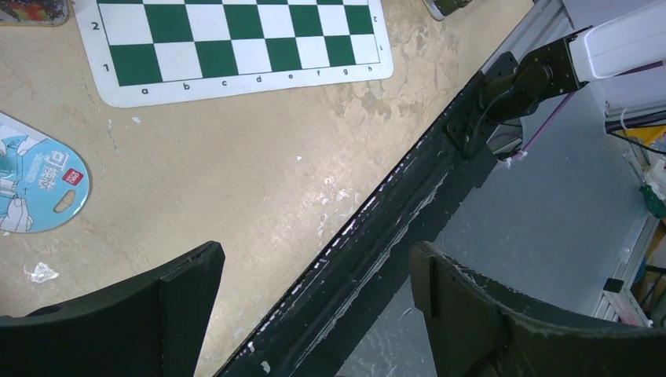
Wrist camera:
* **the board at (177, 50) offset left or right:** Left by 15 cm
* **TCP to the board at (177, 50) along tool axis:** 24 cm
